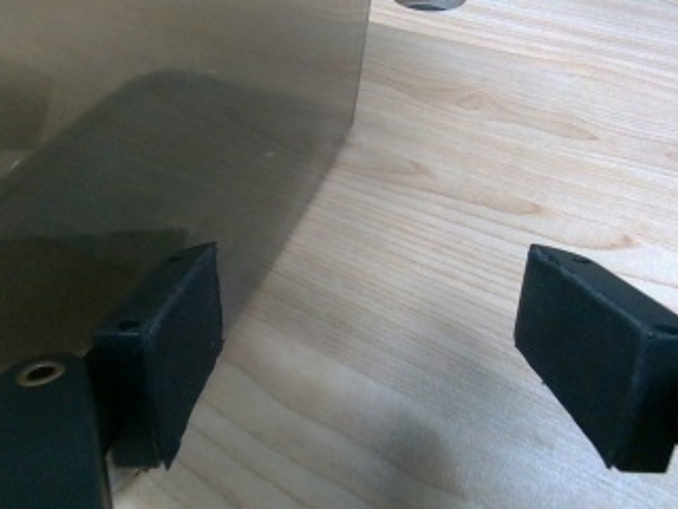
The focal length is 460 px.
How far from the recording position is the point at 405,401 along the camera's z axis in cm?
13.3

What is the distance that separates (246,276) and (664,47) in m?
0.266

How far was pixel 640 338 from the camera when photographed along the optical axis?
0.069 metres

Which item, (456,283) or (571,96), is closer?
(456,283)

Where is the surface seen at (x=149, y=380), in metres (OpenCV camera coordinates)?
(-0.028, 0.018, 0.066)

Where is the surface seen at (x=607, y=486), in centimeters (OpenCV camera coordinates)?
(6.9, 6.0, 12.0)

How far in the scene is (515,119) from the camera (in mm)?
218

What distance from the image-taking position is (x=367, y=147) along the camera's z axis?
20.4cm

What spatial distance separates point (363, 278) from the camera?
0.160m

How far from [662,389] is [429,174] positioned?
135mm

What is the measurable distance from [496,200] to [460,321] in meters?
0.060

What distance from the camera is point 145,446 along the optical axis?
0.225ft

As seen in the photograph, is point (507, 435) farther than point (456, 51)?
No

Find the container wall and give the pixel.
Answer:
[87,128]

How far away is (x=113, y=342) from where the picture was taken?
0.064 m

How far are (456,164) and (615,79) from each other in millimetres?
115

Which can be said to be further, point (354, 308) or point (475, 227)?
point (475, 227)

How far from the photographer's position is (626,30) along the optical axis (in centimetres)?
27.3
